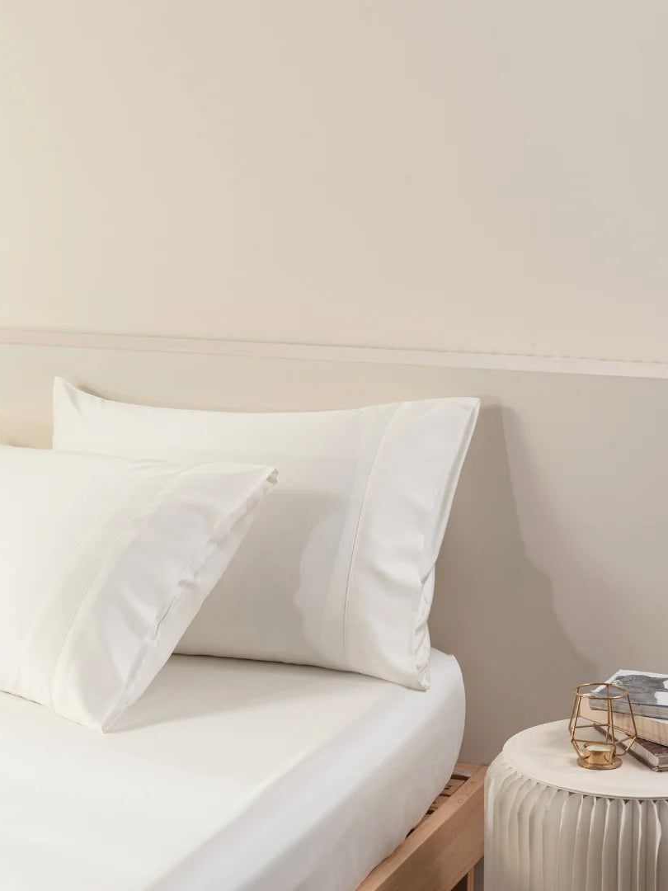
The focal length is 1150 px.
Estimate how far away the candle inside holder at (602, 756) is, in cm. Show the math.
Endpoints: (578, 760), (621, 760)
Real span ≈ 5.6 cm
Span in pixels = 621 - 578 = 43 px
Distance = focal length * real span / span in pixels = 1150 * 5.6 / 43 = 149.8 cm
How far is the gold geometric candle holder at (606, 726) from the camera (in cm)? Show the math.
Endpoints: (604, 682), (604, 770)
Real span ≈ 11.8 cm
Span in pixels = 770 - 682 = 88 px
Distance = focal length * real span / span in pixels = 1150 * 11.8 / 88 = 154.2 cm
